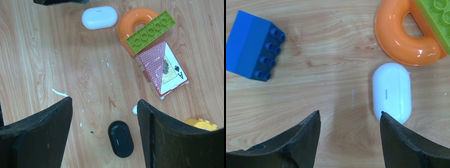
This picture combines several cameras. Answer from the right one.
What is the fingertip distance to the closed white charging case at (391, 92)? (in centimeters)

5.1 cm

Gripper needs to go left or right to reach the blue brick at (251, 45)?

left

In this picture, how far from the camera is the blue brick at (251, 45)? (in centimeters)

17.4 cm

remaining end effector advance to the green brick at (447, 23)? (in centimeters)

7.5 cm

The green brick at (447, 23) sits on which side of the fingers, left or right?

right

